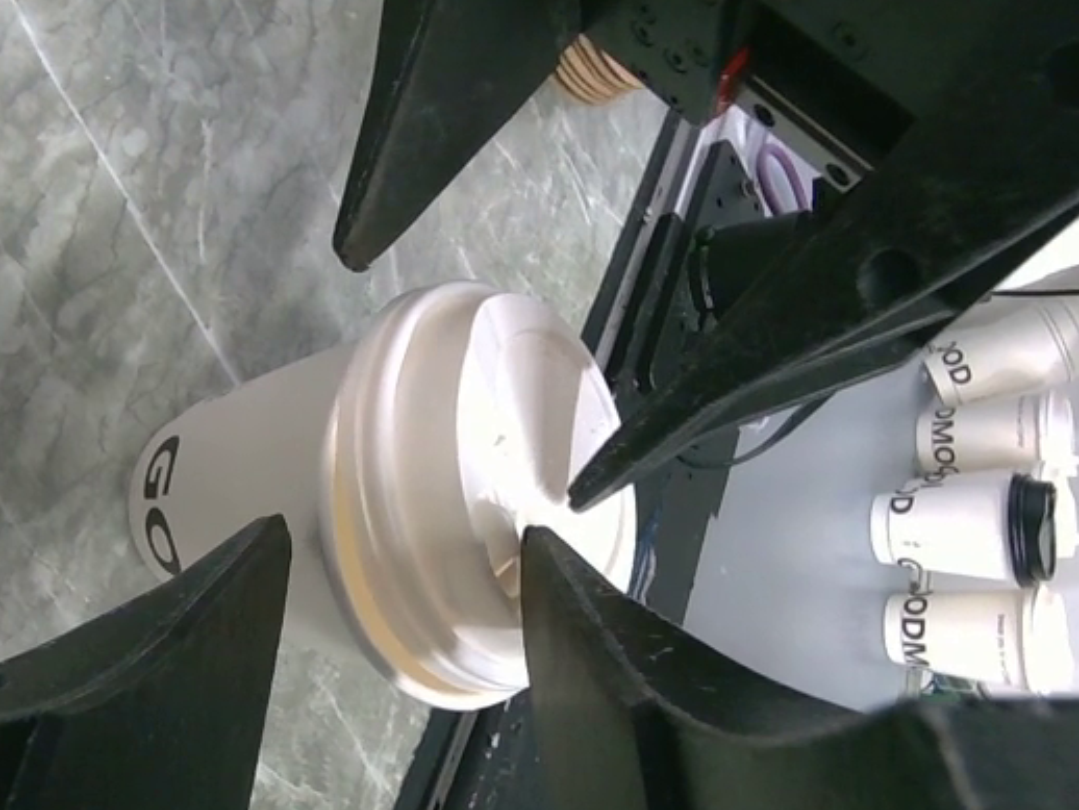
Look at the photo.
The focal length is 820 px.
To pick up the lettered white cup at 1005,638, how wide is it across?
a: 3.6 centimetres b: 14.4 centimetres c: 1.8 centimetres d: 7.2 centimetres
d
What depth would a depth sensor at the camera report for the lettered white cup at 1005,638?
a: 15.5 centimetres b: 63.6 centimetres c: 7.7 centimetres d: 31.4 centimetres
b
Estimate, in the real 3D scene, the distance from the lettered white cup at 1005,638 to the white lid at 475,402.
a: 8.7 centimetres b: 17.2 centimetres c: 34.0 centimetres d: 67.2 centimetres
d
